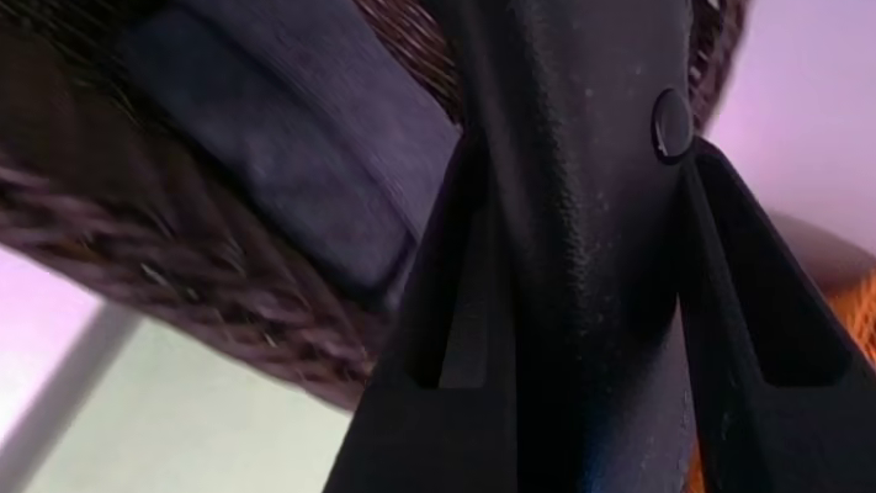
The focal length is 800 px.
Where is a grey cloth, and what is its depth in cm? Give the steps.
Position in the image: (261, 63)
Endpoints: (243, 183), (391, 58)
Apparent size = sqrt((391 - 243)^2 + (183 - 58)^2) = 194 px
True size: about 5.6 cm
Distance from the camera = focal length * true size / apparent size = 800 * 5.6 / 194 = 23.1 cm
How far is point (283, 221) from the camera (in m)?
0.23
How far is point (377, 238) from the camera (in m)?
0.23
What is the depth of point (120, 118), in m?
0.22
